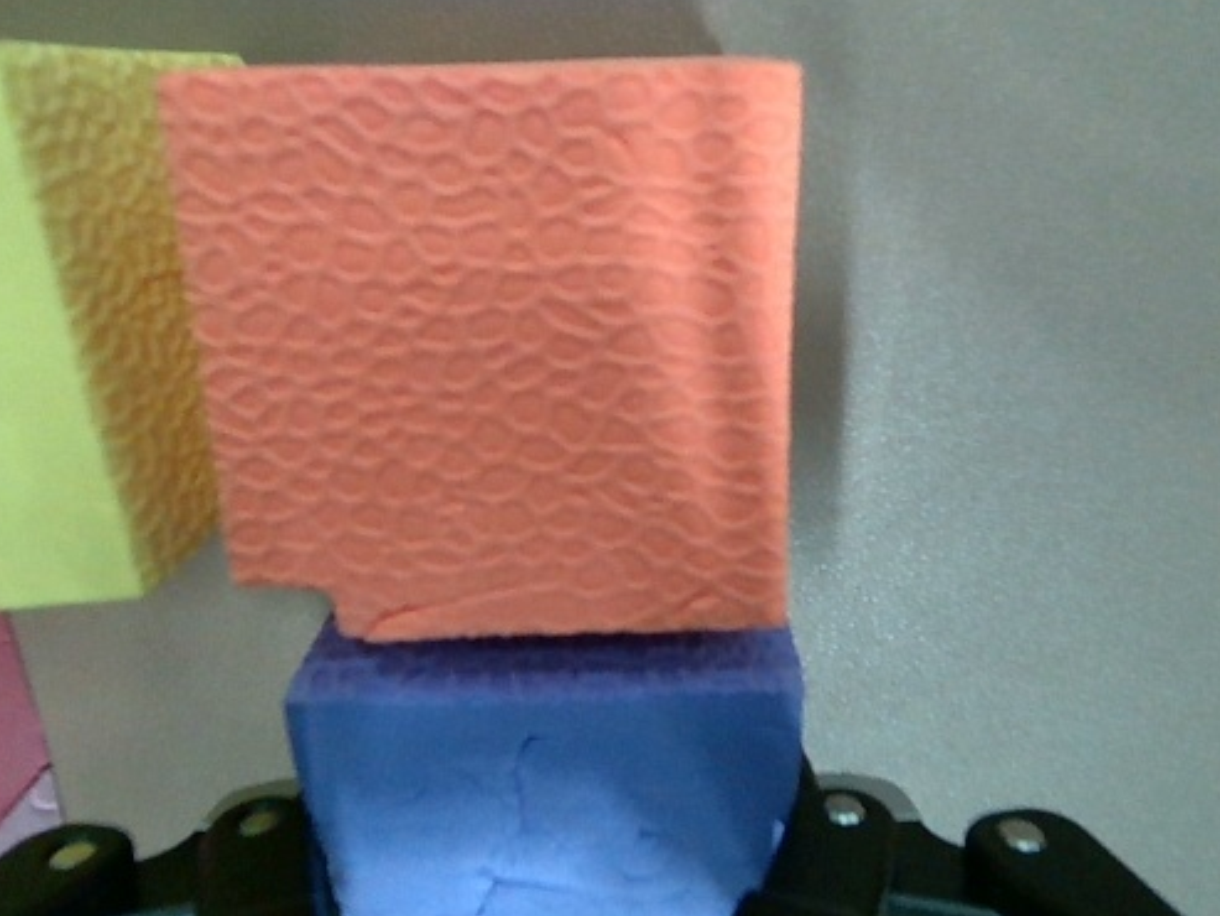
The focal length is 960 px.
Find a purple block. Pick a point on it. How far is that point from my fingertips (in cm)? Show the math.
Where the fingertips would meet: pixel (576, 716), depth: about 16.4 cm
Purple block: pixel (570, 795), depth: about 10.6 cm
Forward = object depth - fingertip depth = 10.6 - 16.4 = -5.8 cm
Right of the fingertips: about 0.3 cm
Down from the fingertips: about -1.2 cm
Straight-line distance = sqrt(forward^2 + right^2 + down^2) = sqrt((-5.8)^2 + 0.3^2 + (-1.2)^2) = 5.9 cm
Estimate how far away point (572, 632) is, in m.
0.107
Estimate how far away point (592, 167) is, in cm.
9.0
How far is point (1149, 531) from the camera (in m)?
0.169
